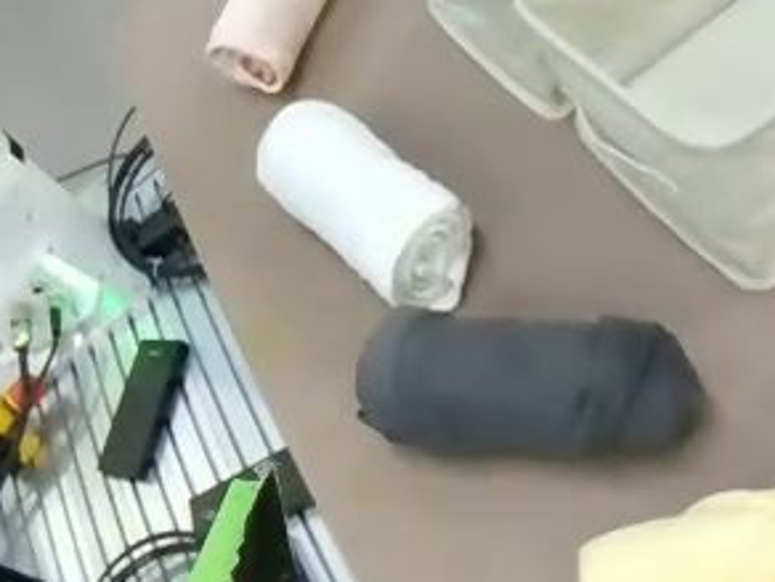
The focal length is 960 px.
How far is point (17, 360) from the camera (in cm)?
99.2
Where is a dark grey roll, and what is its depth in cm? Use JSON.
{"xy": [455, 386], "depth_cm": 55.4}
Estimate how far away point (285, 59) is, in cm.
85.8
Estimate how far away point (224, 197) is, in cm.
82.6
